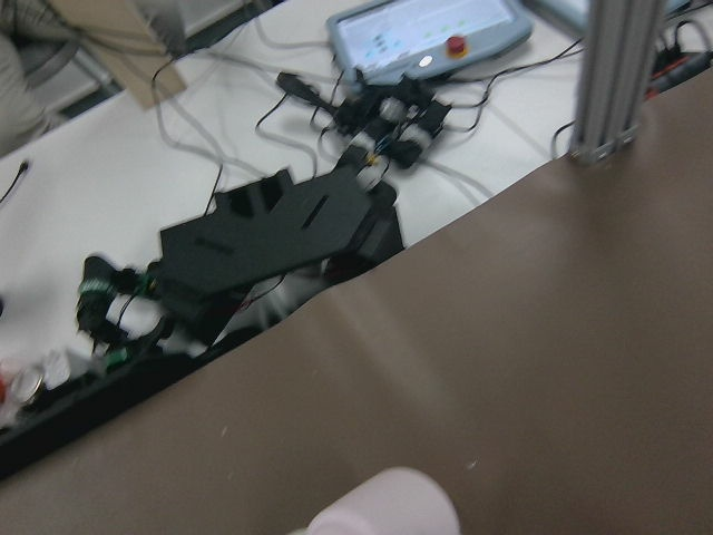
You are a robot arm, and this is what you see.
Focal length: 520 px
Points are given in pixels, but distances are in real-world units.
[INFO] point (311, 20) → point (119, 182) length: 539 millimetres
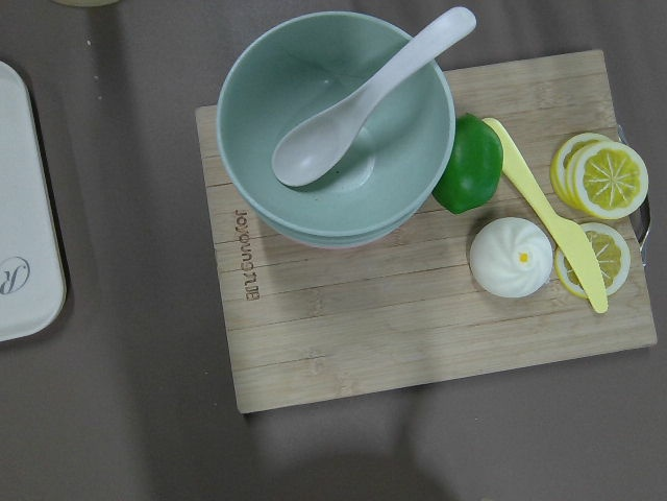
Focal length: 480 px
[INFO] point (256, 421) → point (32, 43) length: 354 millimetres
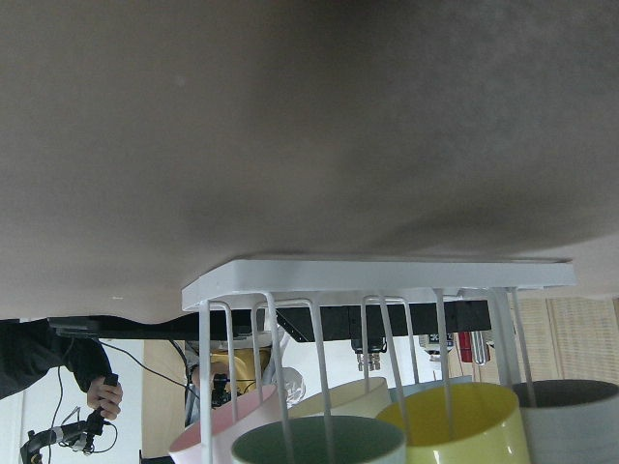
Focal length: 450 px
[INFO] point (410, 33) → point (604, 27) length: 25 millimetres
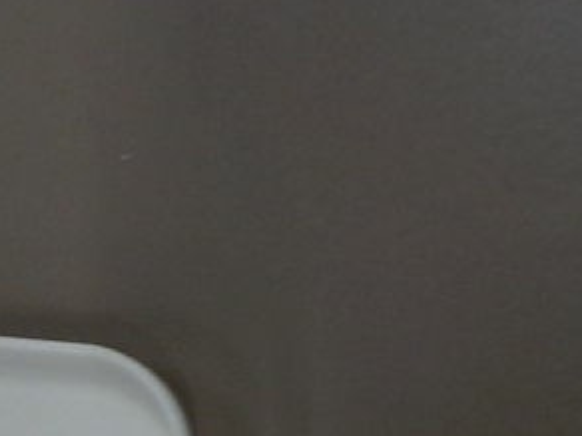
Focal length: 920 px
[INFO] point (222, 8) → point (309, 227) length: 72 millimetres
